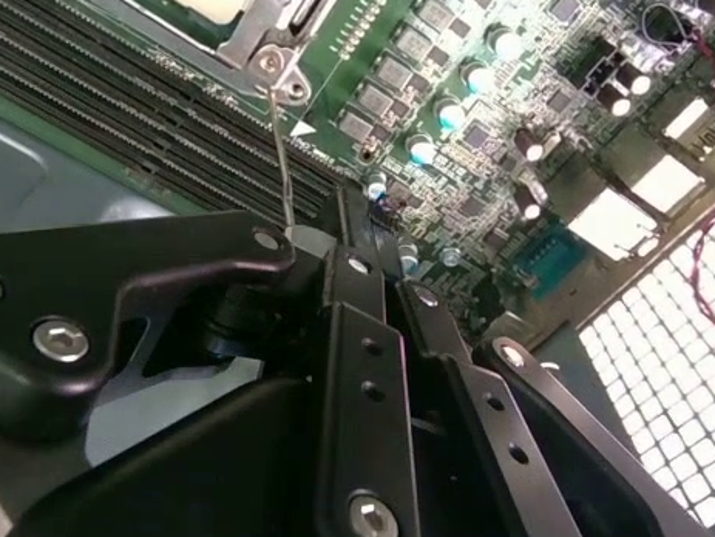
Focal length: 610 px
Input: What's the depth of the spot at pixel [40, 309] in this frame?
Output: 7.0 centimetres
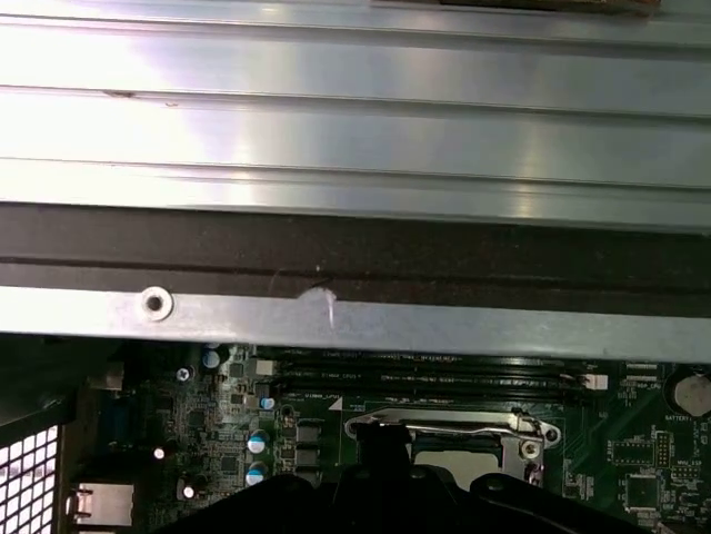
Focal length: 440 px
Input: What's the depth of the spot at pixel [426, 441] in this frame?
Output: 20.3 centimetres
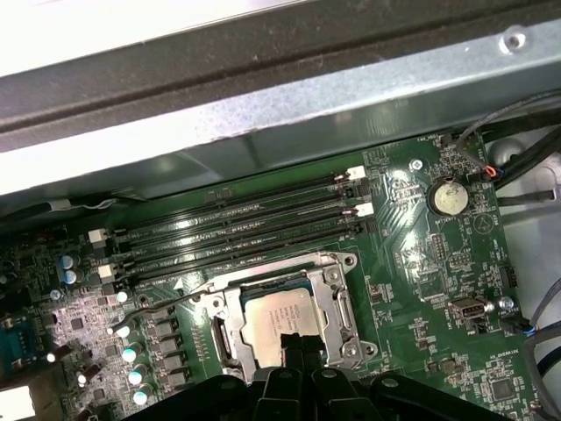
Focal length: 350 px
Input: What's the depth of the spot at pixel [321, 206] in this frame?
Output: 20.5 centimetres
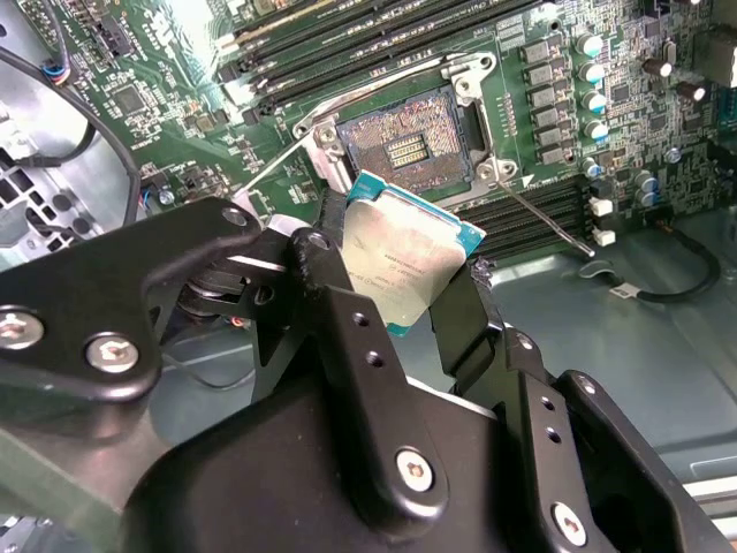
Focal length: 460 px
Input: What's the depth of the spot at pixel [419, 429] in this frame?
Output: 7.0 centimetres
